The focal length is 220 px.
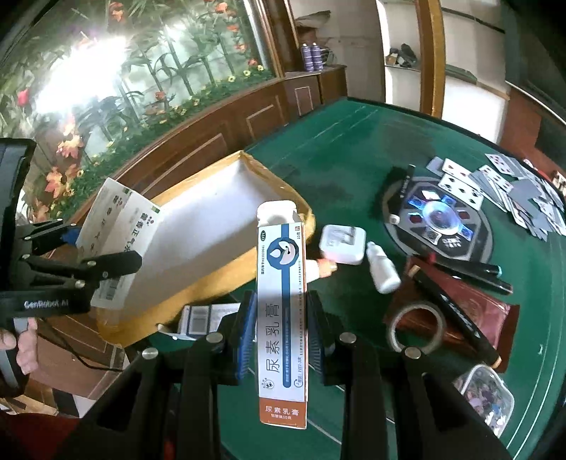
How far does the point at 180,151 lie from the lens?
0.919 m

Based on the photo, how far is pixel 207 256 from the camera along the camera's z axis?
0.287m

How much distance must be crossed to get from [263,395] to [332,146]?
43.4 cm

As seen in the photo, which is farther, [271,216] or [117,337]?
[117,337]

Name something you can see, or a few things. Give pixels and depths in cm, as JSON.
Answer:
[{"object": "tape roll", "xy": [417, 327], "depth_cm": 16.8}, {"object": "green felt table", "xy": [354, 142], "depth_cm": 41.2}, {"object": "carton", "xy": [269, 173], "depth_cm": 31.8}, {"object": "medicine box", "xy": [117, 234], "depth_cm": 13.1}, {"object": "white square case", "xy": [341, 244], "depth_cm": 23.6}, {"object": "white bottle", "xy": [384, 269], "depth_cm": 20.4}]

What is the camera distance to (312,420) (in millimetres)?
151

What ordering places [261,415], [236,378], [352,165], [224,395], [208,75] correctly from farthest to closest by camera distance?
[208,75]
[352,165]
[224,395]
[261,415]
[236,378]

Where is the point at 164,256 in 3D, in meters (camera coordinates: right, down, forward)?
(-0.181, 0.026, 0.304)

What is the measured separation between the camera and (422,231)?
9.76 inches

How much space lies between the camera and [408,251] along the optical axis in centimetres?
23.7

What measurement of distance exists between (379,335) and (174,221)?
35.3 centimetres

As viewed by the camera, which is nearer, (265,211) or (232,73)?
(265,211)

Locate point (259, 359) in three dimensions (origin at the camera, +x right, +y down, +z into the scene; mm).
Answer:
(-12, 69, 111)

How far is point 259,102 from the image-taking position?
1.111 m

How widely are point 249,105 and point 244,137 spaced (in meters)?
0.197

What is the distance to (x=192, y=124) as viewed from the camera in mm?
892

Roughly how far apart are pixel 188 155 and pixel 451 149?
1.068 metres

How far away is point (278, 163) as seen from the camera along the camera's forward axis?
40.8 centimetres
